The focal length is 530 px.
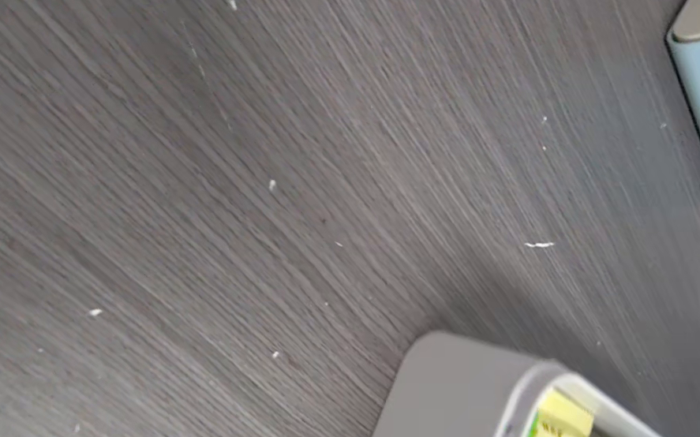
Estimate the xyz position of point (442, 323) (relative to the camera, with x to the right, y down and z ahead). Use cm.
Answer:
(3.8, 4.4, 24.6)

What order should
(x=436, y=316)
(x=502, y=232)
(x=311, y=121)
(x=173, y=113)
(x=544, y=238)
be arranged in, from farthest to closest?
(x=544, y=238)
(x=502, y=232)
(x=436, y=316)
(x=311, y=121)
(x=173, y=113)

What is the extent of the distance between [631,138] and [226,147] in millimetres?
253

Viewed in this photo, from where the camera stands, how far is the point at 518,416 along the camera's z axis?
0.632ft

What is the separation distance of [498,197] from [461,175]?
28 millimetres

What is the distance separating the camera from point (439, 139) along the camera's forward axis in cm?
24.1

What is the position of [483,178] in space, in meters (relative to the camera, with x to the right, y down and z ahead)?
(0.055, -0.015, 0.260)

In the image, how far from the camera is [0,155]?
12.8cm

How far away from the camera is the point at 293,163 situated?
0.192 metres

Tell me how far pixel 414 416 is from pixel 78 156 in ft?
0.507

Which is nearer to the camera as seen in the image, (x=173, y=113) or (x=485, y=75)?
(x=173, y=113)

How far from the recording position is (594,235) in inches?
12.75

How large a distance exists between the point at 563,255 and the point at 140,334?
22.8 cm

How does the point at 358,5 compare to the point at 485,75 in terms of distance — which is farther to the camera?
the point at 485,75

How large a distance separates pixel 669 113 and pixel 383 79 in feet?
0.736

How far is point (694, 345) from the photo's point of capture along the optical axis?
1.356 feet

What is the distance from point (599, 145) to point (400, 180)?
14.3cm

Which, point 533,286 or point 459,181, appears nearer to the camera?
point 459,181

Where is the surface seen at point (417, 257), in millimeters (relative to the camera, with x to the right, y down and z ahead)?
(26, 16, 235)

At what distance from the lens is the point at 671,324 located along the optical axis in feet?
1.279

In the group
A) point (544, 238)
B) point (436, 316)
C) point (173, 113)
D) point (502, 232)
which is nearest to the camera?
point (173, 113)

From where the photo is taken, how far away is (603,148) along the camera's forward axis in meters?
0.324

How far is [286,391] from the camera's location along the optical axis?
0.192 m
